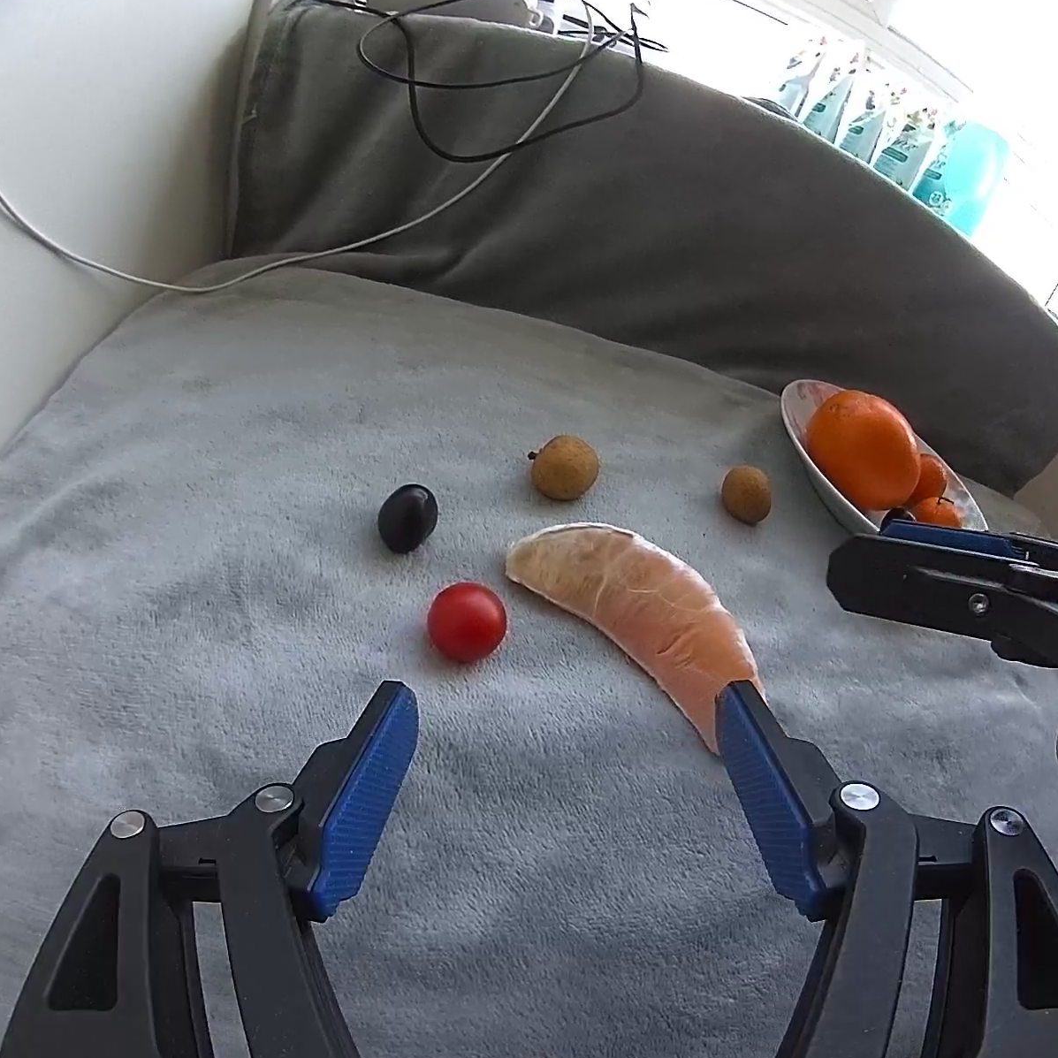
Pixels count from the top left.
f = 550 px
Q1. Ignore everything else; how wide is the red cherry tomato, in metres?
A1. I'd say 0.024 metres.

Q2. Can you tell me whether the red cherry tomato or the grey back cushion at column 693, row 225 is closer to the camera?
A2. It's the red cherry tomato.

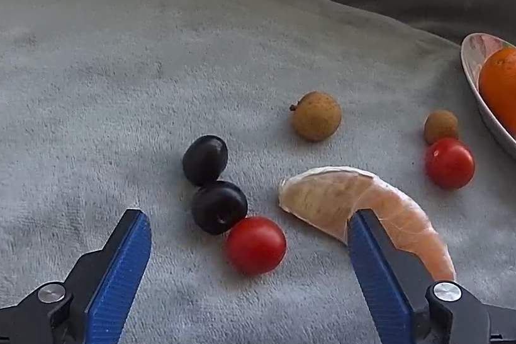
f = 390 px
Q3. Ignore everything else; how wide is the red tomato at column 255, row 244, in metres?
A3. I'd say 0.024 metres.

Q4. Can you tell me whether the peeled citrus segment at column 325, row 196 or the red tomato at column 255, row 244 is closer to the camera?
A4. It's the red tomato.

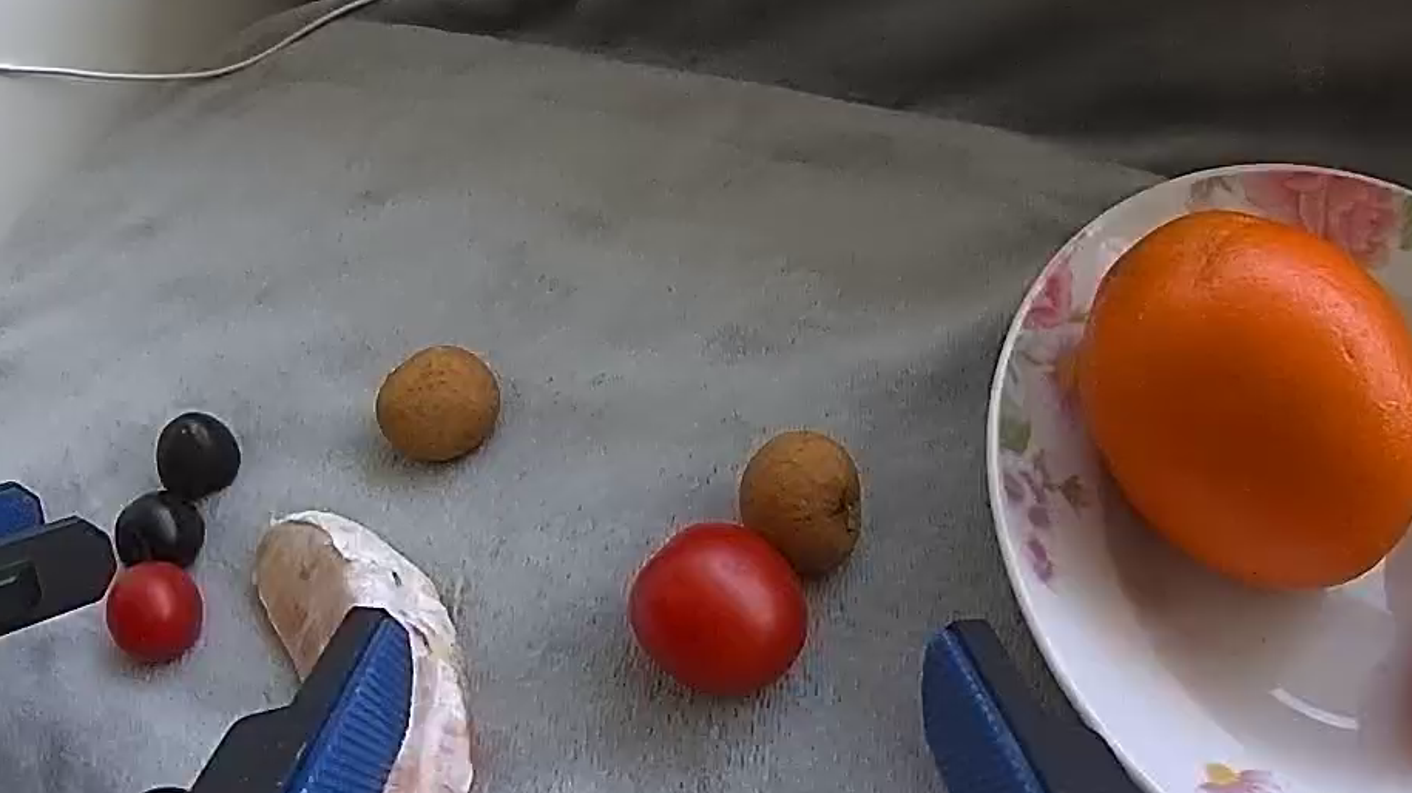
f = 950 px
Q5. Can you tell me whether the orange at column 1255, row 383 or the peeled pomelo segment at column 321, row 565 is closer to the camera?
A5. It's the orange.

